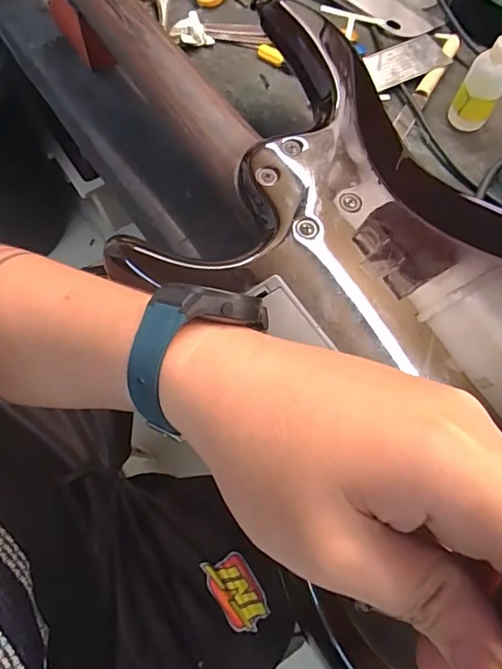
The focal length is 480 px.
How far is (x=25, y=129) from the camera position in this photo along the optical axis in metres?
1.000

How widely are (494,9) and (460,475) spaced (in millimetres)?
615

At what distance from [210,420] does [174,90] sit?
1.024 ft

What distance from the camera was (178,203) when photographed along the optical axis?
42.9 centimetres

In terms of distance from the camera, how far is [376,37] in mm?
520

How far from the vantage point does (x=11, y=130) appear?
3.265 ft

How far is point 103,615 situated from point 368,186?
0.787 metres

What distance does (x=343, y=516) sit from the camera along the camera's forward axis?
5.72 inches

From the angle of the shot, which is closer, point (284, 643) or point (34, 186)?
point (284, 643)

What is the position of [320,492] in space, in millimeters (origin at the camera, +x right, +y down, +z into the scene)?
(21, 46, 145)

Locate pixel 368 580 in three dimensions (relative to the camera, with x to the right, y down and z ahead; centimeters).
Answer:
(3.5, 7.3, 14.8)

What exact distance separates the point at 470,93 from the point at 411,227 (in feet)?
1.461

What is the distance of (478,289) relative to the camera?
922 millimetres

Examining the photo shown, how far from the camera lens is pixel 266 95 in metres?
0.478

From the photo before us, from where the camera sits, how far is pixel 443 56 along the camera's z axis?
0.486 metres

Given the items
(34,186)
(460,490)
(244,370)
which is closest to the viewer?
(460,490)

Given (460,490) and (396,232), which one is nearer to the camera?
(460,490)

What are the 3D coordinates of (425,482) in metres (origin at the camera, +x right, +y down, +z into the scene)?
(0.047, 0.040, 0.133)

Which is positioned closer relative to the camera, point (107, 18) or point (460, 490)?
point (460, 490)

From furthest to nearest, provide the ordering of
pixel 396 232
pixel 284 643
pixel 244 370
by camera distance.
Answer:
pixel 396 232
pixel 284 643
pixel 244 370

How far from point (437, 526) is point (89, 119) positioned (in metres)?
0.476

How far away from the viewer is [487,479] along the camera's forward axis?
0.129m

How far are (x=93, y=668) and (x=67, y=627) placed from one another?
0.119ft
